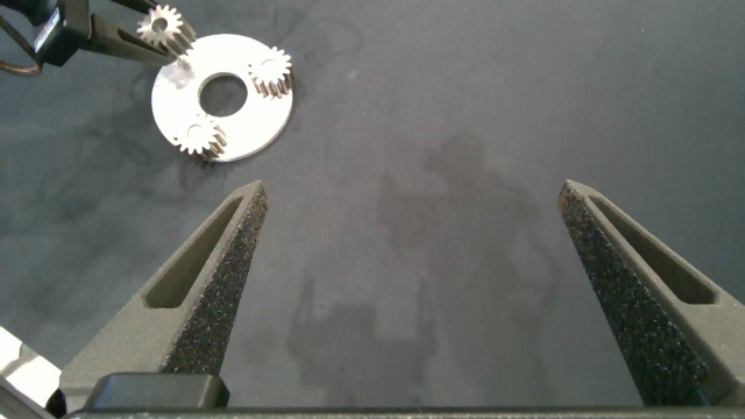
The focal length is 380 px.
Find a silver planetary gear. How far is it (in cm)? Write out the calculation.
Position in the image: (200, 140)
Endpoints: (186, 154), (216, 124)
Size in pixels = sqrt((216 - 186)^2 + (154 - 124)^2) = 42 px
True size ≈ 4.0 cm
Depth = focal length * true size / size in pixels = 380 * 4.0 / 42 = 36.2 cm
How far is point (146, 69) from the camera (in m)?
0.39
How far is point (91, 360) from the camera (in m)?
0.07
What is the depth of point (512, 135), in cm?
39.3
